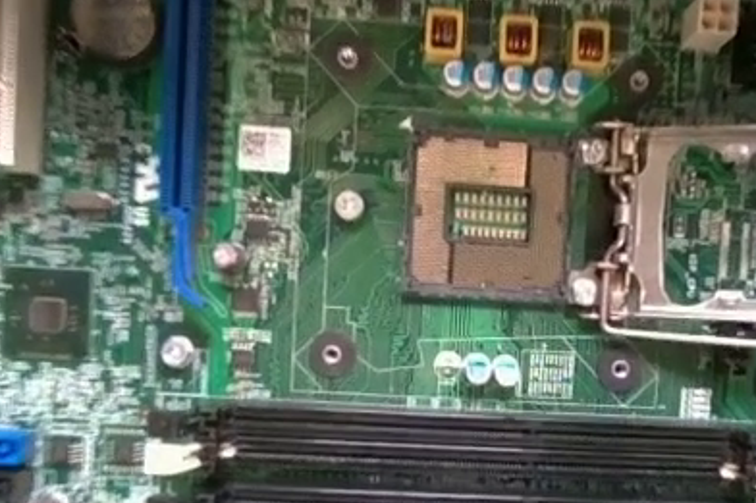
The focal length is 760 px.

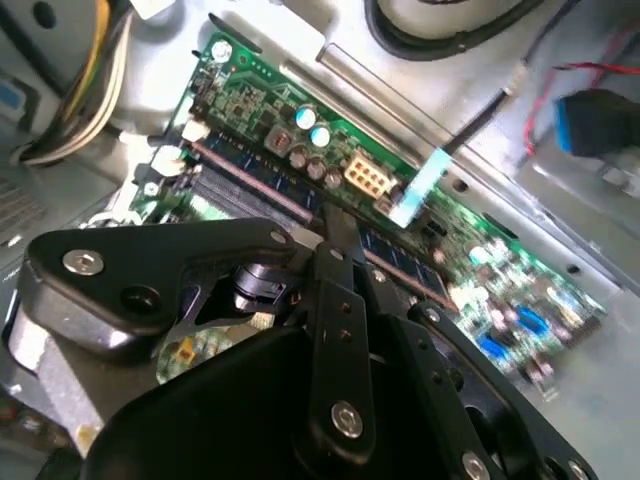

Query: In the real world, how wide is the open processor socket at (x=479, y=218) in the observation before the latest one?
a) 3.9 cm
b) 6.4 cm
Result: a
